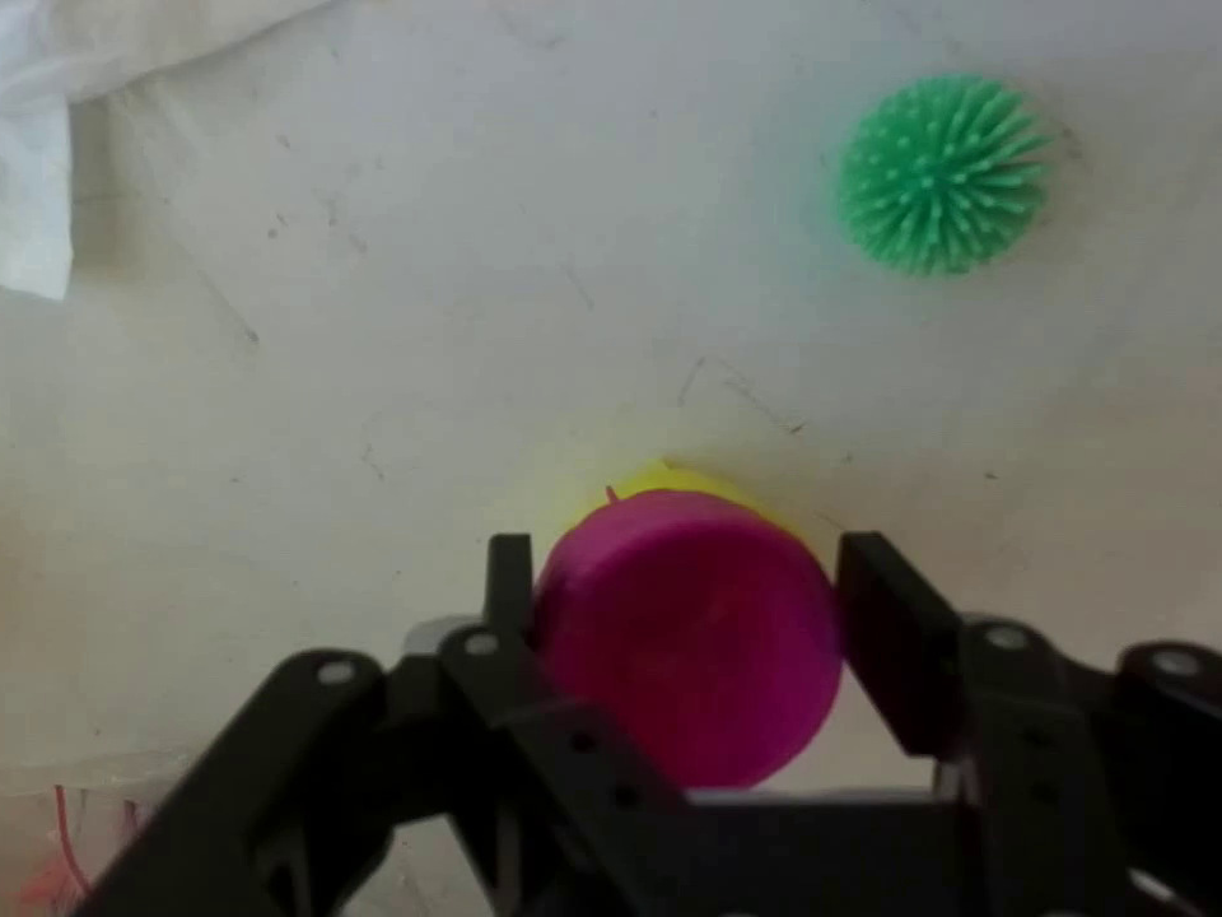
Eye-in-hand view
Before the grasp: does the green toy seen at x=945, y=176 fit within a 1 in grip aperture? Answer yes or no.
no
The green toy seen at x=945, y=176 is how far from the camera? Roughly is fine.
about 7 in
camera to the pink bowl seen at x=693, y=650 distance pls
Roughly is fine.
about 7 in
